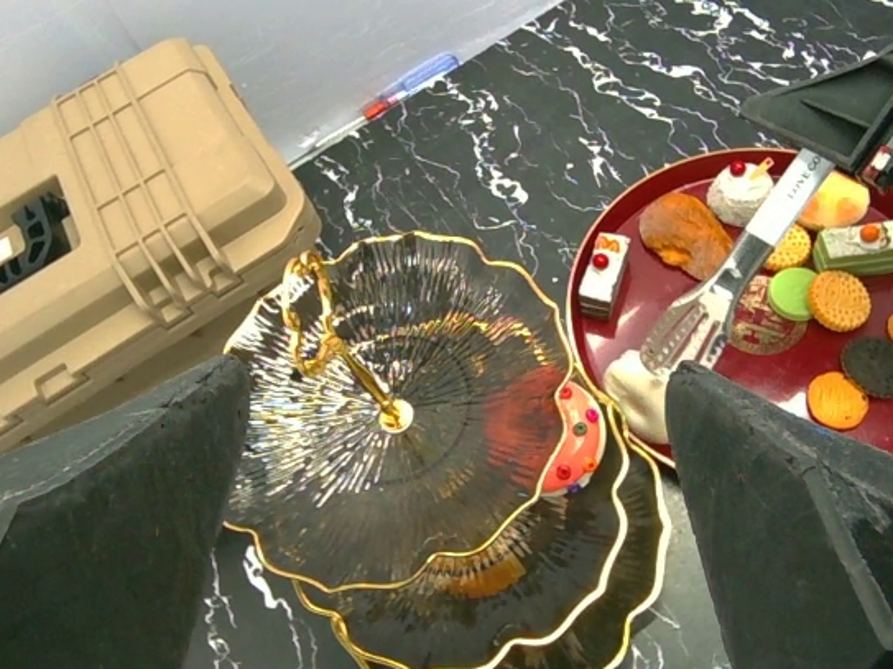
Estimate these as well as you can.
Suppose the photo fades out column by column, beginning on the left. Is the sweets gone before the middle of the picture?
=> no
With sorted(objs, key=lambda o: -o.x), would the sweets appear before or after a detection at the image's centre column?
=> before
